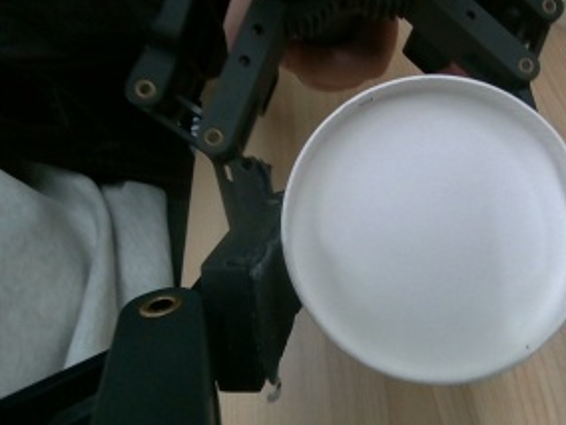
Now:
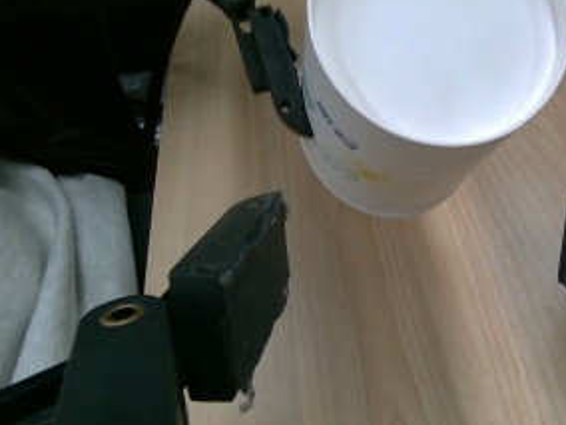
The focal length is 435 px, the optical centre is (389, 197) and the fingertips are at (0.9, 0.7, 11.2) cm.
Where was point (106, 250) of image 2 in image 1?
[146, 259]
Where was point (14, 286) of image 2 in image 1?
[59, 296]
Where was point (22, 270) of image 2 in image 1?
[66, 280]
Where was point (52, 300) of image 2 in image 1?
[94, 312]
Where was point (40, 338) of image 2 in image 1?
[82, 350]
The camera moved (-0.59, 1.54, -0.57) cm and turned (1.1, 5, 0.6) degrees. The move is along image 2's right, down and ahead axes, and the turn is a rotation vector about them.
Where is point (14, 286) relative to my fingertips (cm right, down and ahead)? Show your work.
In image 1: (59, 296)
Lens distortion: small
Corrected for the turn = (59, 296) rotated by (-1.1, -5, -0.6) degrees = (-6, 317)
Shift in y = 317 - 286 = 31 px
Pixels from centre = 317 - 197 = 120 px
Depth = (focal length × move down - pixels from centre × move ahead) / shift = (435 × 1.54 - 120 × (-0.57)) / 31 = (669.9 - (-68.4)) / 31 = 738.3 / 31 = 23.8 cm
Right of the camera ≈ -20.7 cm
Down from the camera ≈ 4.9 cm
Offset = (right, down, depth) - fingertips = (-20.7, 4.9, 23.8) - (0.9, 0.7, 11.2) = (-21.6, 4.2, 12.6) cm
Between the fingers? no
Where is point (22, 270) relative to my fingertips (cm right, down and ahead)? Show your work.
In image 1: (66, 280)
Lens distortion: small
Corrected for the turn = (66, 280) rotated by (-1.1, -5, -0.6) degrees = (2, 299)
Shift in y = 299 - 270 = 29 px
Pixels from centre = 299 - 197 = 102 px
Depth = (focal length × move down - pixels from centre × move ahead) / shift = (435 × 1.54 - 102 × (-0.57)) / 29 = (669.9 - (-58.14)) / 29 = 728.04 / 29 = 25.1 cm
Right of the camera ≈ -21.4 cm
Down from the camera ≈ 4.3 cm
Offset = (right, down, depth) - fingertips = (-21.4, 4.3, 25.1) - (0.9, 0.7, 11.2) = (-22.3, 3.6, 13.9) cm
Between the fingers? no
